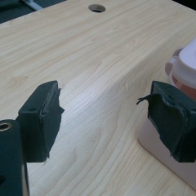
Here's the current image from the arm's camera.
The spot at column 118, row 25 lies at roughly 45.5 centimeters from the camera.
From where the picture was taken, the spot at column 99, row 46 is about 39.3 centimeters away.
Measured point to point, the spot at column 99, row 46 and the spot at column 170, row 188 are 29.7 centimeters apart.
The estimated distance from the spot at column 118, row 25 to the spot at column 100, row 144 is 32.8 centimeters.
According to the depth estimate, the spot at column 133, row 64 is 37.0 centimeters from the camera.
